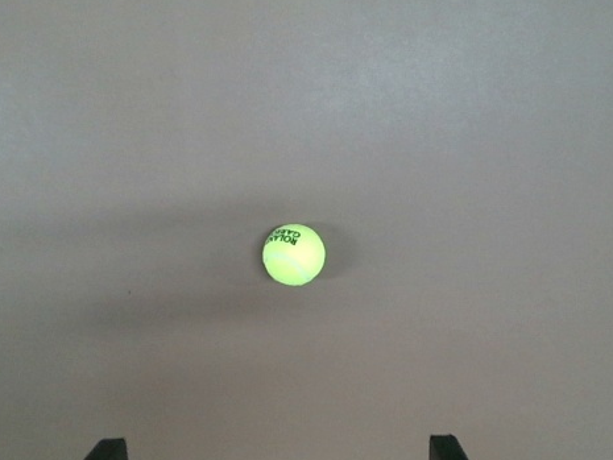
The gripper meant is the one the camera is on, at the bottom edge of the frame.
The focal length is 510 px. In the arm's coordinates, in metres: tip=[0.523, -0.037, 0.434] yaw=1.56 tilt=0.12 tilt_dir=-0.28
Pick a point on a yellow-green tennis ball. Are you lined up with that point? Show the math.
Yellow-green tennis ball: at (293, 249)
Spot straight below the gripper: (310, 228)
Gap right in the picture ≈ -0.018 m
Gap up in the picture ≈ -0.017 m
Picture right, in the arm's axes = (cos(yaw), sin(yaw)) = (cos(1.56), sin(1.56)) = (0.011, 1.000)
Picture up, in the arm's axes = (-sin(yaw), cos(yaw)) = (-1.000, 0.011)
Move = gap right · picture right + gap up · picture up = -0.018 · (0.011, 1.000) + (-0.017) · (-1.000, 0.011) = (0.017, -0.018) m
Target = tip + move = (0.523, -0.037) + (0.017, -0.018) = (0.540, -0.055) m
Length of the move = √(0.017² + (-0.018)²) = 0.025 m
Lined up (within 0.02 m)? 0.025 ≥ 0.02, so no
